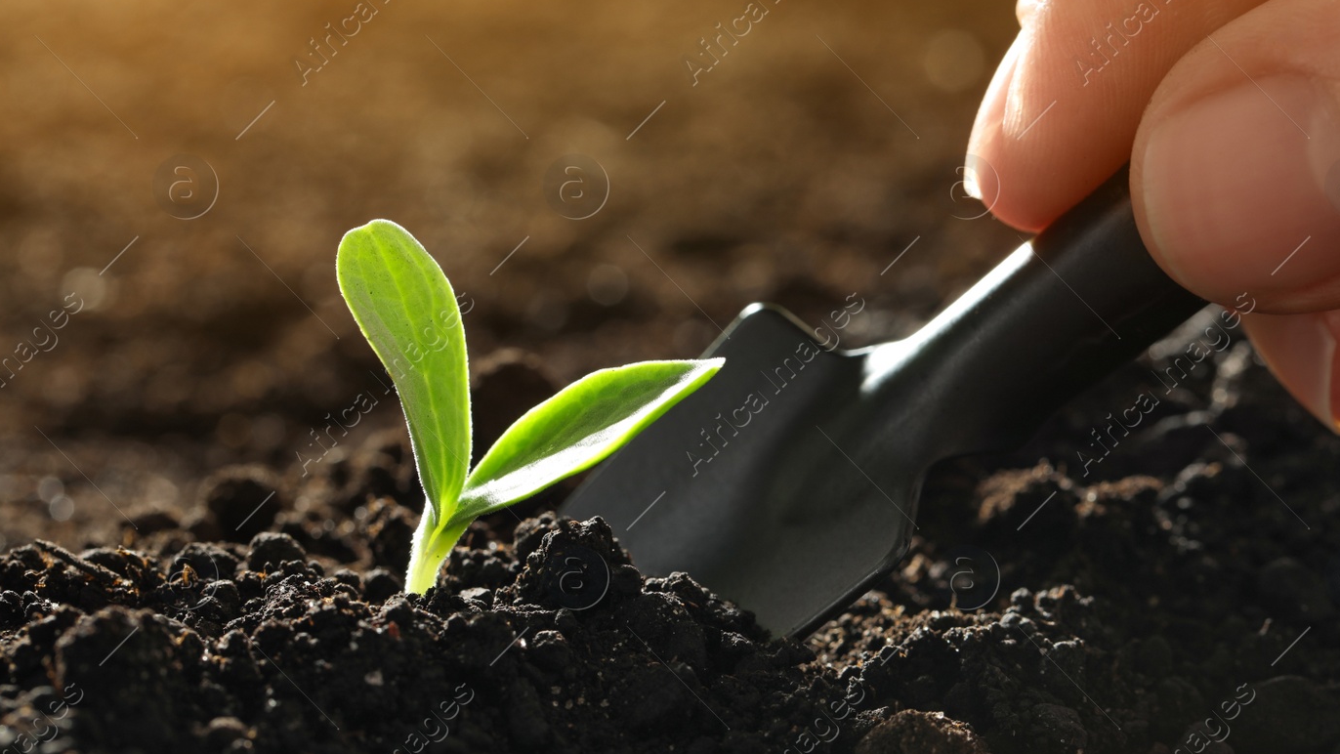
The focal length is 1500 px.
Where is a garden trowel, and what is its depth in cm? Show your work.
Position in the image: (870, 418)
Opposite edges: (631, 554), (1151, 263)
Size in pixels = √((1151 - 631)² + (554 - 263)²) = 596 px
Physical size ≈ 4.6 cm
Distance = focal length · physical size / size in pixels = 1500 · 4.6 / 596 = 11.6 cm
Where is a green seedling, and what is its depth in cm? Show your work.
Position in the image: (443, 407)
Opposite edges: (338, 285), (581, 470)
Size in pixels = √((581 - 338)² + (470 - 285)²) = 305 px
Physical size ≈ 2.0 cm
Distance = focal length · physical size / size in pixels = 1500 · 2.0 / 305 = 9.8 cm
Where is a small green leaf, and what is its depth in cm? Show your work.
Position in the image: (416, 348)
Opposite edges: (375, 220), (450, 517)
Size in pixels = √((450 - 375)² + (517 - 220)²) = 306 px
Physical size ≈ 2.0 cm
Distance = focal length · physical size / size in pixels = 1500 · 2.0 / 306 = 9.8 cm
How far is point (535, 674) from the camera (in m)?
0.091
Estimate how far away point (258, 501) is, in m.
0.129
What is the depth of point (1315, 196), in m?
0.096
